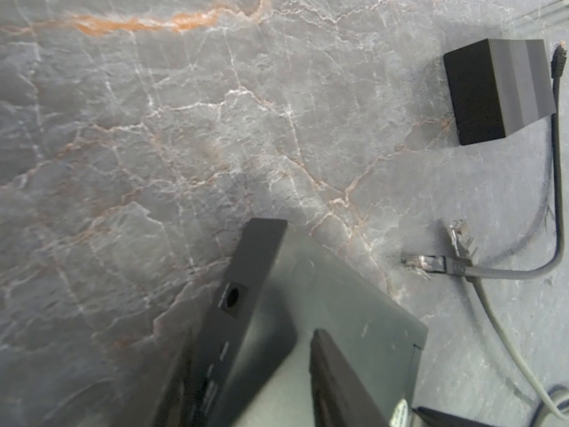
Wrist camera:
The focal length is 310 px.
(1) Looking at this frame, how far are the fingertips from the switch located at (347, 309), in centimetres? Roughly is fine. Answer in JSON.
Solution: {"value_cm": 4}
